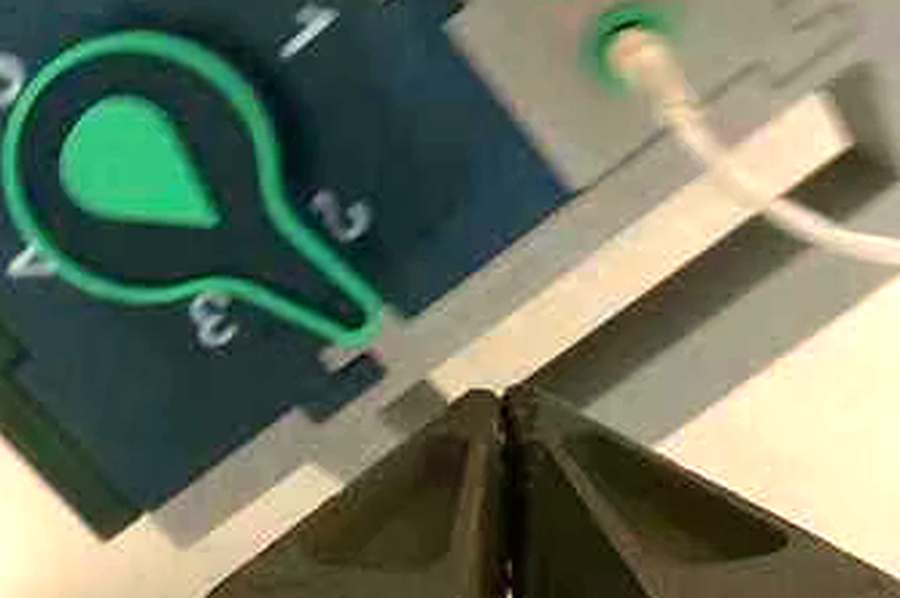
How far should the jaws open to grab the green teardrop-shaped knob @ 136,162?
19 millimetres

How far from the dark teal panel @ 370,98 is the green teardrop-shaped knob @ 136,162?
41 millimetres

